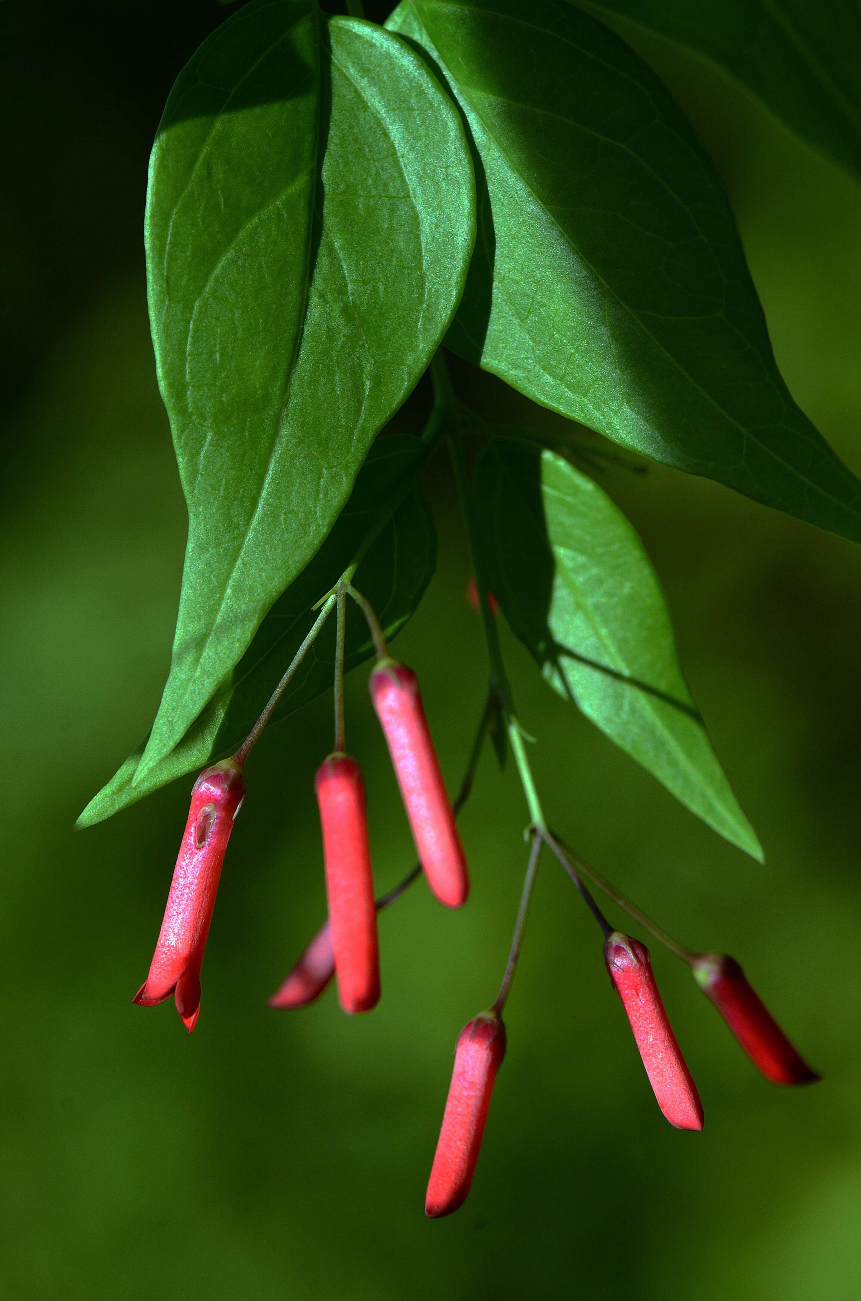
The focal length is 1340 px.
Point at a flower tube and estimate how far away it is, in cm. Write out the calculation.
Location: (193, 891)
Opposite edges: (185, 1027), (227, 759)
Size in the image = √((227 − 185)² + (1027 − 759)²) = 271 px
Physical size ≈ 2.0 cm
Depth = focal length × physical size / size in the image = 1340 × 2.0 / 271 = 9.9 cm
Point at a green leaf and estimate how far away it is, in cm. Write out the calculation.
Location: (595, 622)
Opposite edges: (494, 442), (756, 856)
Size in the image = √((756 − 494)² + (856 − 442)²) = 490 px
Physical size ≈ 4.7 cm
Depth = focal length × physical size / size in the image = 1340 × 4.7 / 490 = 12.9 cm
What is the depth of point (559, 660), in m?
0.131
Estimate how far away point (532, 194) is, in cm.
10.1
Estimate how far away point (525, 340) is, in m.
0.102
